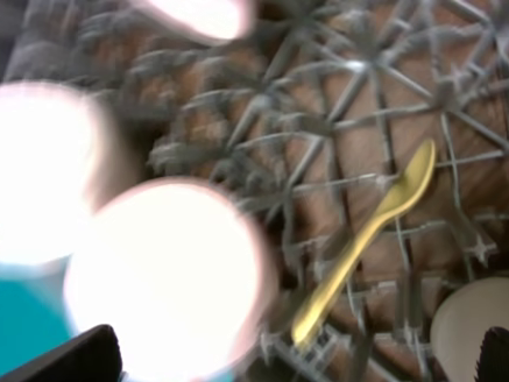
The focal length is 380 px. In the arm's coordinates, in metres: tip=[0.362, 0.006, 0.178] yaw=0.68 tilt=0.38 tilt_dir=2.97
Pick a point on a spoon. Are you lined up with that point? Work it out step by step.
Spoon: pixel (407, 191)
Where the gripper would land: (362, 228)
Gap right in the image ≈ 0.027 m
Gap up in the image ≈ 0.024 m
Image right, in the arm's axes = (cos(yaw), sin(yaw)) = (cos(0.68), sin(0.68)) = (0.778, 0.629)
Image up, in the arm's axes = (-sin(yaw), cos(yaw)) = (-0.629, 0.778)
Move = gap right × image right + gap up × image up = 0.027 × (0.778, 0.629) + 0.024 × (-0.629, 0.778) = (0.006, 0.036) m
Goal = tip + move = (0.362, 0.006) + (0.006, 0.036) = (0.368, 0.042) m
Distance to move = √(0.006² + 0.036²) = 0.036 m
Lined up (within 0.02 m)? 0.036 ≥ 0.02, so no
